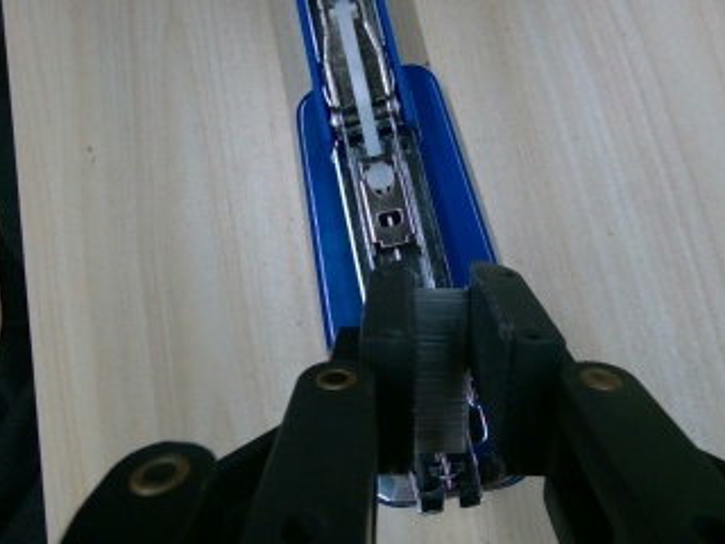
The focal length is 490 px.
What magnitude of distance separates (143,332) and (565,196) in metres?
0.147

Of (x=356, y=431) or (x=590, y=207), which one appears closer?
(x=356, y=431)

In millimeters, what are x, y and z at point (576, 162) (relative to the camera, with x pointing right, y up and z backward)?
(70, 36, -155)

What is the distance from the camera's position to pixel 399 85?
0.136m

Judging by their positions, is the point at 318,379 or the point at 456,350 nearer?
the point at 318,379

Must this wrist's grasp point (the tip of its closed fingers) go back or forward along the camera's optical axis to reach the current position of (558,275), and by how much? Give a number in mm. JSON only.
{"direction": "forward", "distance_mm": 39}

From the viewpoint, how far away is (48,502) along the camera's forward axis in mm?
171

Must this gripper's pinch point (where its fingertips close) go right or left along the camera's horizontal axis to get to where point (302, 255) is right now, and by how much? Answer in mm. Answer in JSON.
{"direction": "left", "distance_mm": 37}

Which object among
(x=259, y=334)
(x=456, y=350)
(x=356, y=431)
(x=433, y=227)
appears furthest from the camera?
(x=259, y=334)

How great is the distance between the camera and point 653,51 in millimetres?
156

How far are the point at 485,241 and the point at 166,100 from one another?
12.6 cm

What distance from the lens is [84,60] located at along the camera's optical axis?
0.633 feet

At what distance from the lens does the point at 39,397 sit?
6.95 inches

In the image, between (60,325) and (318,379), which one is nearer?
(318,379)

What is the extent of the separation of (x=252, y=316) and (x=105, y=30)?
0.413 ft

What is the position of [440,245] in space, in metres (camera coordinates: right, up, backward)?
(0.022, 0.007, -0.137)

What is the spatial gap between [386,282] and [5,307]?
0.199 m

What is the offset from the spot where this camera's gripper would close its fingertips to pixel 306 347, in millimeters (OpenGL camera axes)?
(-35, -18, -50)

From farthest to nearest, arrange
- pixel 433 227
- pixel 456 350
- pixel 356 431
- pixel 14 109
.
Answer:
pixel 14 109 > pixel 433 227 > pixel 456 350 > pixel 356 431

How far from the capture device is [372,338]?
7.4 centimetres

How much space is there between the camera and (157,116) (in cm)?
18.4

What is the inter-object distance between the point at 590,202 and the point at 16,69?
21.7cm

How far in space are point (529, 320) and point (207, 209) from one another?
0.427 ft

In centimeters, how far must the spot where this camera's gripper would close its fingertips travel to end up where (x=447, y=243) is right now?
4.1

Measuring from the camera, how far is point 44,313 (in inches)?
7.11

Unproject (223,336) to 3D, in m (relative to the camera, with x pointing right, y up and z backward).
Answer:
(-0.046, -0.021, -0.167)

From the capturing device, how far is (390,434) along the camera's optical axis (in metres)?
0.076
